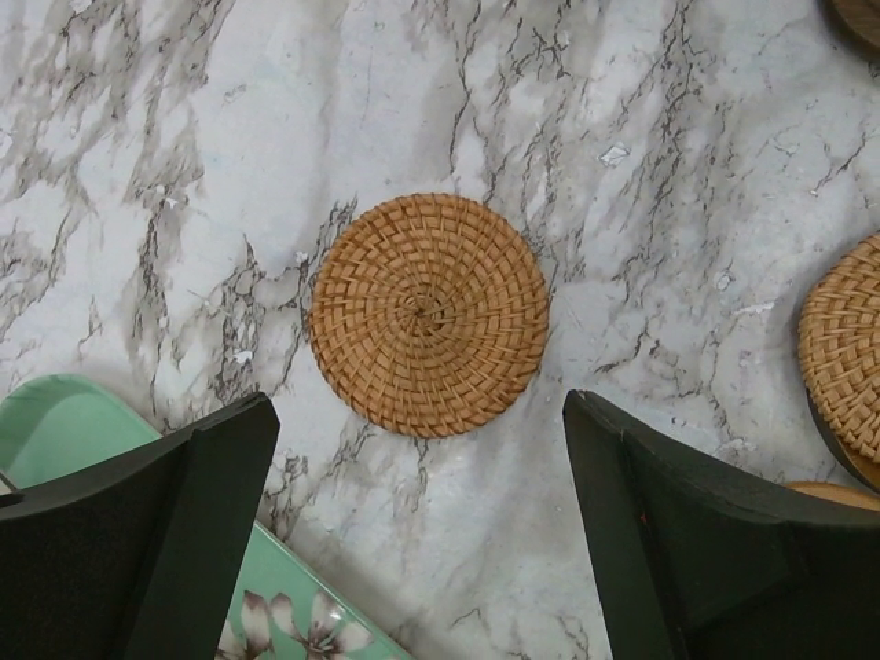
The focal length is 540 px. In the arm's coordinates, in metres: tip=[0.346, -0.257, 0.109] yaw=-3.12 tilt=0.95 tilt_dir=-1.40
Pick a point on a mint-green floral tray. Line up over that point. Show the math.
Mint-green floral tray: pixel (65, 425)
Going straight down, the gripper lands at: (467, 391)
Error right in the picture ≈ -0.208 m
Error up in the picture ≈ -0.019 m
Picture right, in the arm's axes = (cos(yaw), sin(yaw)) = (cos(-3.12), sin(-3.12)) = (-1.000, -0.022)
Picture up, in the arm's axes = (-sin(yaw), cos(yaw)) = (0.022, -1.000)
Move = error right × picture right + error up × picture up = -0.208 × (-1.000, -0.022) + (-0.019) × (0.022, -1.000) = (0.208, 0.024) m
Target = tip + move = (0.346, -0.257) + (0.208, 0.024) = (0.554, -0.233) m
Length of the move = √(0.208² + 0.024²) = 0.209 m
Already lined up (within 0.02 m)? 0.209 ≥ 0.02, so no
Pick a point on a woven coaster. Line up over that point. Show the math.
Woven coaster: pixel (429, 312)
Going straight down, the gripper lands at: (467, 391)
Error right in the picture ≈ -0.016 m
Error up in the picture ≈ 0.033 m
Picture right, in the arm's axes = (cos(yaw), sin(yaw)) = (cos(-3.12), sin(-3.12)) = (-1.000, -0.022)
Picture up, in the arm's axes = (-sin(yaw), cos(yaw)) = (0.022, -1.000)
Move = error right × picture right + error up × picture up = -0.016 × (-1.000, -0.022) + 0.033 × (0.022, -1.000) = (0.017, -0.033) m
Target = tip + move = (0.346, -0.257) + (0.017, -0.033) = (0.363, -0.290) m
Length of the move = √(0.017² + (-0.033)²) = 0.037 m
Already lined up (within 0.02 m)? 0.037 ≥ 0.02, so no
